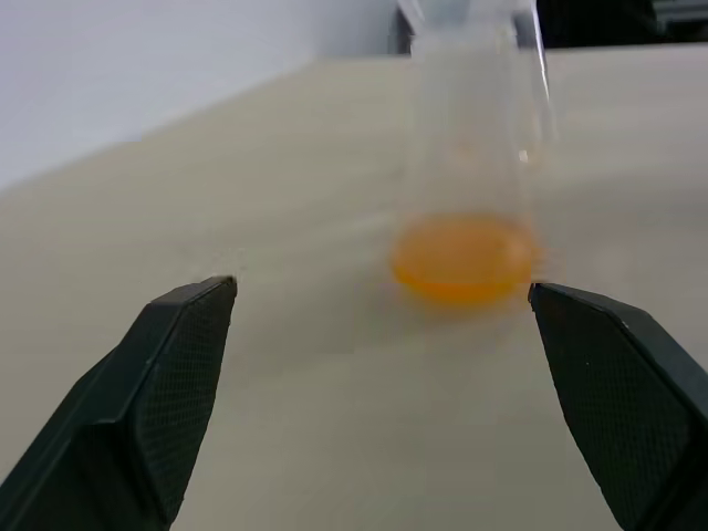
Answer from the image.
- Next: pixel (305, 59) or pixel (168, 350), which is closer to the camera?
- pixel (168, 350)
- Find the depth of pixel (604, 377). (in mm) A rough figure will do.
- 73 mm
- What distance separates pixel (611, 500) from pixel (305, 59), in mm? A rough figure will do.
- 898 mm
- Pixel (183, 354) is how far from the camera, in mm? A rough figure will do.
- 71 mm
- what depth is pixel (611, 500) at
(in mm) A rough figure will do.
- 71 mm
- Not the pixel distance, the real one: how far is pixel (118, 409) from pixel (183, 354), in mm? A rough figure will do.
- 15 mm
